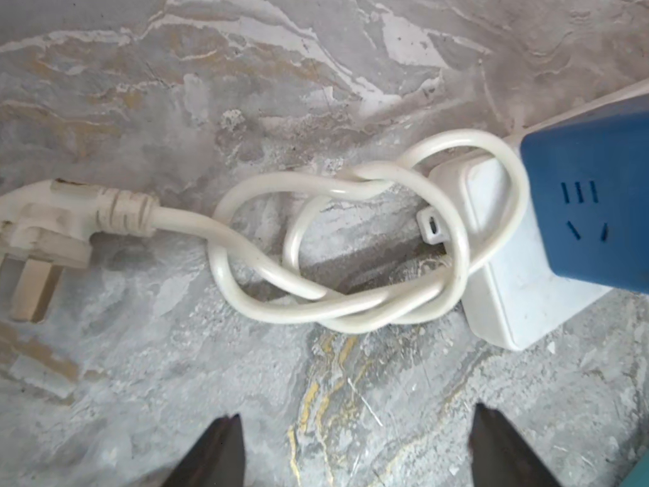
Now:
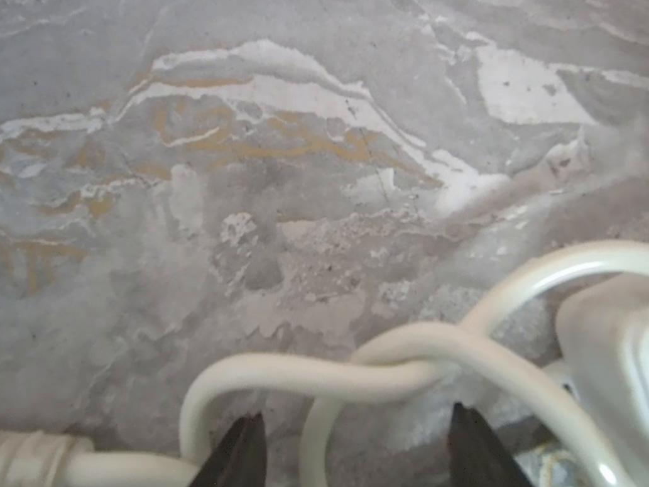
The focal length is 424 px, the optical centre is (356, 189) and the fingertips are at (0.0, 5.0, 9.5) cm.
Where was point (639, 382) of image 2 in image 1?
[467, 197]
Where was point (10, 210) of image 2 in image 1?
[61, 98]
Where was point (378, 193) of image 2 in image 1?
[323, 102]
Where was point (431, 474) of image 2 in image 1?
[359, 274]
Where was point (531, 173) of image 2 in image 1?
[413, 95]
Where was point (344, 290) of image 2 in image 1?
[303, 163]
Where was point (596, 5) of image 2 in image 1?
out of view
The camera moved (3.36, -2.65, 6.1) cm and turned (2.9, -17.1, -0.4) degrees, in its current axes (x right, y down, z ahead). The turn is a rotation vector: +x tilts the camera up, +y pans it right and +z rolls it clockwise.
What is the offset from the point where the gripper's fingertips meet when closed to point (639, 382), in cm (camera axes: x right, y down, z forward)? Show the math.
Same point in image 1: (467, 197)
Lens distortion: small
With the camera's turn undone = (467, 197) rotated by (-2.9, 17.1, 0.4) degrees = (619, 223)
Parallax in y = 223 - 382 = -159 px
Pixels from centre = 223 - 189 = 34 px
Depth = (focal length × move down - pixels from centre × move ahead) / parallax = (424 × (-2.65) - 34 × 6.1) / (-159) = (-1123.6 - 207.4) / (-159) = -1331 / (-159) = 8.4 cm
Right of the camera ≈ 5.6 cm
Down from the camera ≈ 3.6 cm
From the fingertips = (right, down, depth) - fingertips = (5.6, 3.6, 8.4) - (0.0, 5.0, 9.5) = (5.6, -1.4, -1.1) cm
Would the fingertips close on that exact spot? no
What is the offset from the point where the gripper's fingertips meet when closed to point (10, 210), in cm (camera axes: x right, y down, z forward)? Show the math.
Same point in image 1: (61, 98)
Lens distortion: small
With the camera's turn undone = (61, 98) rotated by (-2.9, 17.1, 0.4) degrees = (223, 130)
Parallax in x = 223 - 10 = 213 px
Pixels from centre = 223 - 356 = -133 px
Depth = (focal length × move right - pixels from centre × move ahead) / parallax = (424 × 3.36 - (-133) × 6.1) / 213 = (1424.64 - (-811.3)) / 213 = 2235.94 / 213 = 10.5 cm
Right of the camera = (x - centre x) × depth / focal length = (10 - 356) × 10.5 / 424 = -8.6 cm
Down from the camera = (y - centre y) × depth / focal length = (210 - 189) × 10.5 / 424 = 0.5 cm
From the fingertips = (right, down, depth) - fingertips = (-8.6, 0.5, 10.5) - (0.0, 5.0, 9.5) = (-8.6, -4.5, 1.0) cm
Would the fingertips close on that exact spot? no
